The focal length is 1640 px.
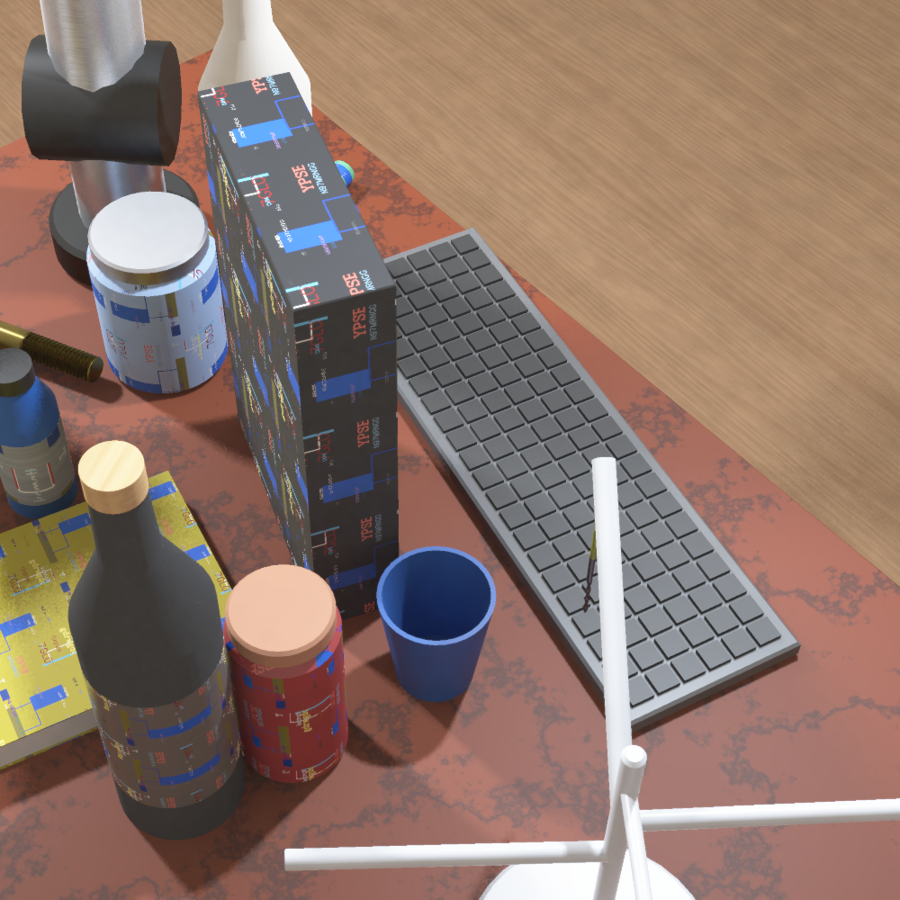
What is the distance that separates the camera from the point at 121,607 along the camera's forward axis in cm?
80.0

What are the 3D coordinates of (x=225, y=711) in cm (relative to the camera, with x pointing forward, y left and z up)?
(89.7, 12.3, -14.3)

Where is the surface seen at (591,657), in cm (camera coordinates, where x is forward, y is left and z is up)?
(102.9, -8.9, -13.0)

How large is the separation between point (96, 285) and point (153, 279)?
0.05 meters

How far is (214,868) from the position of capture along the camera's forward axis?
949mm

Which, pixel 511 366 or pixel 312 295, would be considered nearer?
pixel 312 295

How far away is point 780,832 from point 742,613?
0.475 feet

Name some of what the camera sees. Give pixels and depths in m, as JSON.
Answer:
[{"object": "keyboard", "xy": [538, 483], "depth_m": 1.117}]

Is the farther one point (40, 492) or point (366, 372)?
point (40, 492)

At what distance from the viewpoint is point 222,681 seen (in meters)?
0.88

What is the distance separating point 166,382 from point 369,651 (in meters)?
0.26

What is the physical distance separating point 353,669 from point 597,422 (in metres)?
0.25

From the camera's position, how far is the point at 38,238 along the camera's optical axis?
128.1 centimetres

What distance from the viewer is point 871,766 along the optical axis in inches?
39.33

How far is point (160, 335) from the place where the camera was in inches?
44.40

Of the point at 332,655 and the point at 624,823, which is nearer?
the point at 624,823

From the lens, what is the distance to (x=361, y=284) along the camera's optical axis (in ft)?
2.77

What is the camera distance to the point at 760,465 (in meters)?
2.13
